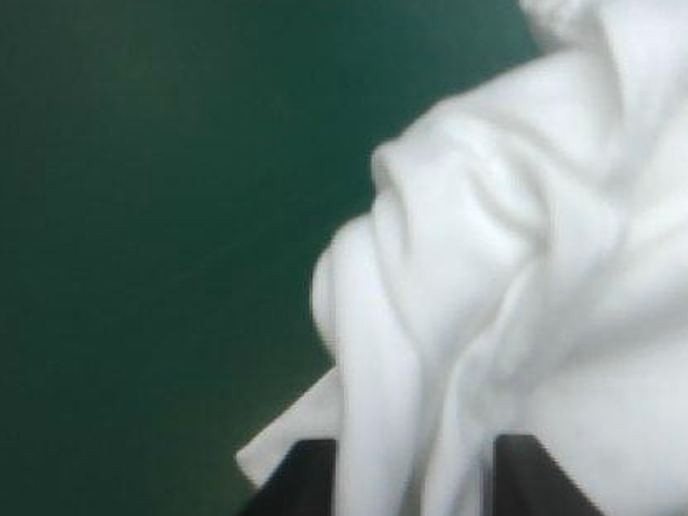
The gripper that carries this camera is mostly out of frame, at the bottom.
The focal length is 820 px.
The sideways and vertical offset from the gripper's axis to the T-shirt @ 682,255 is 4.2 centimeters right and 2.9 centimeters up.
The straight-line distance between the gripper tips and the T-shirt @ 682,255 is 5.6 centimeters.
